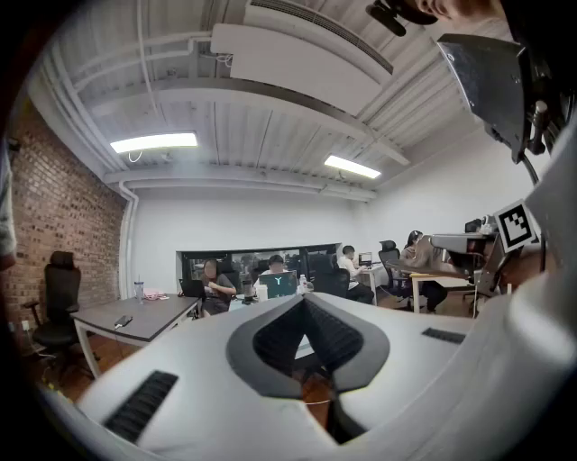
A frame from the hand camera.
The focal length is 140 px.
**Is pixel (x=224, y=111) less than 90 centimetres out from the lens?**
No

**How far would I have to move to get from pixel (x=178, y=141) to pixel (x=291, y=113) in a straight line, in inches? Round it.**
47 inches

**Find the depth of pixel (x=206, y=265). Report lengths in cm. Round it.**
150 centimetres

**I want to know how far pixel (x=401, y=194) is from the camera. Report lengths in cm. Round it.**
236 centimetres

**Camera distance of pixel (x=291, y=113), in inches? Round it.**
46 inches

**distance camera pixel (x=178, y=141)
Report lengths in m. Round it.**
0.98 metres

